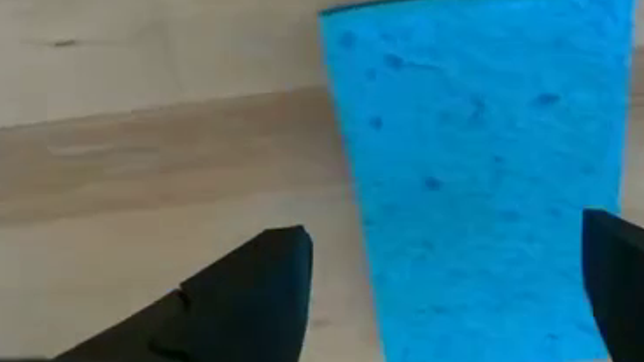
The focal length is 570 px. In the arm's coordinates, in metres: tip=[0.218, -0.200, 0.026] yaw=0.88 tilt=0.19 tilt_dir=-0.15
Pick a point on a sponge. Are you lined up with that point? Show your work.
Sponge: at (483, 163)
Where the gripper would land: (426, 180)
Gap right in the image ~ 0.013 m
Gap up in the image ~ 0.003 m
Image right, in the arm's axes = (cos(yaw), sin(yaw)) = (cos(0.88), sin(0.88)) = (0.637, 0.771)
Image up, in the arm's axes = (-sin(yaw), cos(yaw)) = (-0.771, 0.637)
Move = gap right * image right + gap up * image up = 0.013 * (0.637, 0.771) + 0.003 * (-0.771, 0.637) = (0.006, 0.012) m
Target = tip + move = (0.218, -0.200) + (0.006, 0.012) = (0.224, -0.188) m
Length of the move = sqrt(0.006**2 + 0.012**2) = 0.013 m
Lined up (within 0.02 m)? 0.013 < 0.02, so yes
